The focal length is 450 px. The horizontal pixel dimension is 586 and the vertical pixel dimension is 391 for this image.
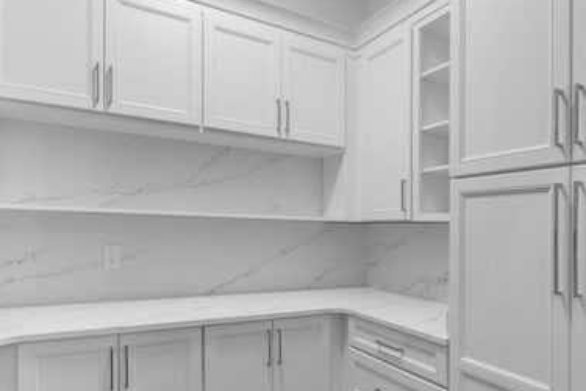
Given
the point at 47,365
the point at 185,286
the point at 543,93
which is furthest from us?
the point at 185,286

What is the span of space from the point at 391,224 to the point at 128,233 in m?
1.53

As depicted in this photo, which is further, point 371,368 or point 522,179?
point 371,368

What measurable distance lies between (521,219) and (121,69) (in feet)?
5.75

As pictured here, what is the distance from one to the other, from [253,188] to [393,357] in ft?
4.24

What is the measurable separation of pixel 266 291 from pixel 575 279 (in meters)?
1.84

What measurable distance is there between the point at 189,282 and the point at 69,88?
44.7 inches

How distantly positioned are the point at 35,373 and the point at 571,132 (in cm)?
197

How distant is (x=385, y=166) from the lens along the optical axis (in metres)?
2.47

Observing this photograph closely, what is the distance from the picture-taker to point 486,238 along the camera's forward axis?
1.48 m

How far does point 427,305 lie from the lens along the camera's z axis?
2365 mm

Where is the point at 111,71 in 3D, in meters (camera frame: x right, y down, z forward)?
(-0.78, -0.54, 2.07)

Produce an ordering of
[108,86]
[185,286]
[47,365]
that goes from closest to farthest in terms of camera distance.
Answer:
1. [47,365]
2. [108,86]
3. [185,286]

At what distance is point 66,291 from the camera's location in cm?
226

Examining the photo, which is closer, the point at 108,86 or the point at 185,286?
the point at 108,86

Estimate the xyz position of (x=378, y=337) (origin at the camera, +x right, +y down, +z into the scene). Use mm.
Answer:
(404, 660, 2063)

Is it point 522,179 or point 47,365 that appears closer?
point 522,179

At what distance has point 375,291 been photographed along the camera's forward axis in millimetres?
2855

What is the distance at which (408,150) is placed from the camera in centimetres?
231

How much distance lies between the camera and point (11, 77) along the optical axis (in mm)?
1895

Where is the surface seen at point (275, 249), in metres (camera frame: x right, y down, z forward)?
(-0.10, 0.34, 2.79)

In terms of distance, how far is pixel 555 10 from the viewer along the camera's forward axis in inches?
50.1

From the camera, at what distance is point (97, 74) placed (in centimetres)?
205
